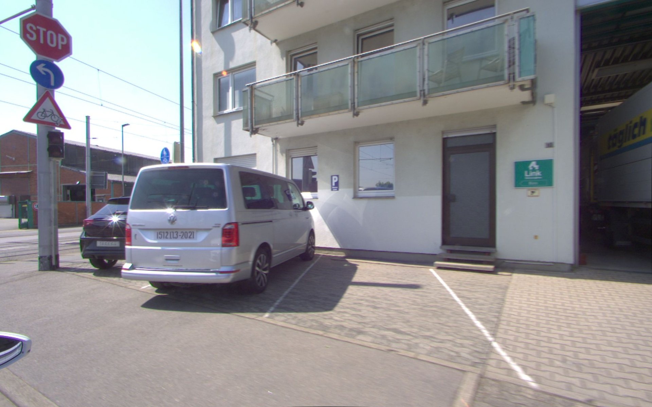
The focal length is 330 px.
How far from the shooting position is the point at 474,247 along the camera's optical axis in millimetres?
7159

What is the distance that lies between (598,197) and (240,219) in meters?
12.4

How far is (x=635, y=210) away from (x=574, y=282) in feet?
13.4

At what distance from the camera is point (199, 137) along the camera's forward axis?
11821 millimetres

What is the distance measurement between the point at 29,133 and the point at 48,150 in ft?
10.3

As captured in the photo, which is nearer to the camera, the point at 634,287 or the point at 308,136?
the point at 634,287

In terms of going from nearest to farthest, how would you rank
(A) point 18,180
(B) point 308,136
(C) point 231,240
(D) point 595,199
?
(C) point 231,240 → (B) point 308,136 → (D) point 595,199 → (A) point 18,180

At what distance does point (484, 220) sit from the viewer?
712 cm

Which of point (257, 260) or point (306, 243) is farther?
point (306, 243)

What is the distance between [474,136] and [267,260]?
502 cm

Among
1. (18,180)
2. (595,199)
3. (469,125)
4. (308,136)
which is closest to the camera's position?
(469,125)

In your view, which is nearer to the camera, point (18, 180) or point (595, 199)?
point (595, 199)

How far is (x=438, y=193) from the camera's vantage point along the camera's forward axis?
7.44 m

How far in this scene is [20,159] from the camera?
34.9 metres

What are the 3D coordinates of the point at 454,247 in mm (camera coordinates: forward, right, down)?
(7123, 2738, 777)

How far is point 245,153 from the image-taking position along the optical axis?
10.6 meters

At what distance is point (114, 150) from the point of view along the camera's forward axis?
136ft

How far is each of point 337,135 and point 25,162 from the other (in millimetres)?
40917

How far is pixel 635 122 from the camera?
7.53 metres

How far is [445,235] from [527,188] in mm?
1853

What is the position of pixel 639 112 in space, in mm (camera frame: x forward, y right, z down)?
(7356, 6904, -2074)

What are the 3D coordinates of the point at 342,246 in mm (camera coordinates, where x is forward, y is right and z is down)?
(8723, 431, 933)

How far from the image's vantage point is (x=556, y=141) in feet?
20.7
